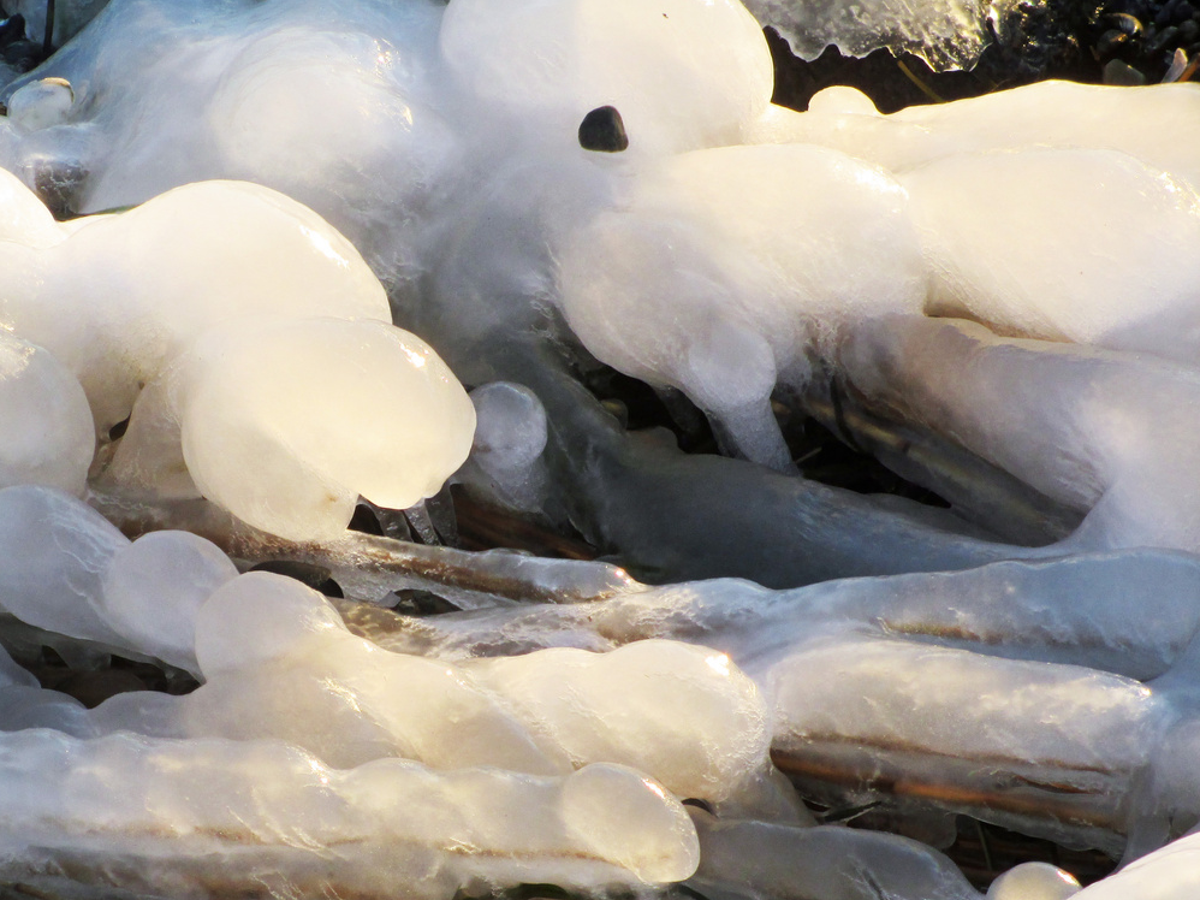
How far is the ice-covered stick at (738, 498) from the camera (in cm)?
720.2
